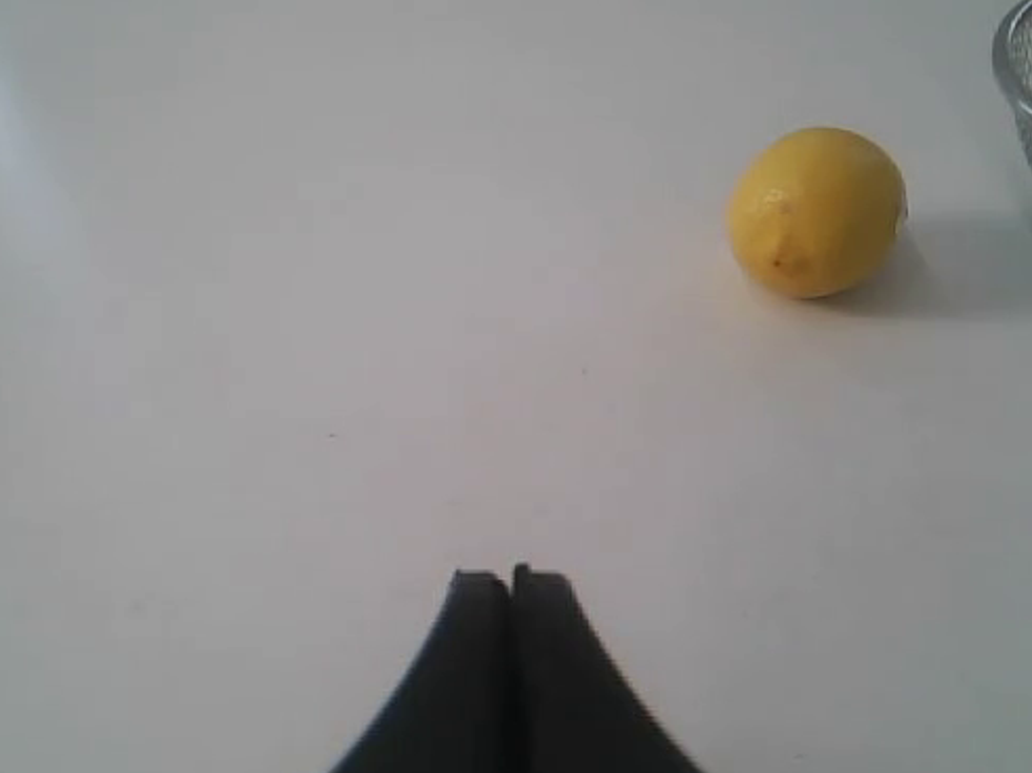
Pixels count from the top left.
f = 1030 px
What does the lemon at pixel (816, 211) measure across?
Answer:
5.7 centimeters.
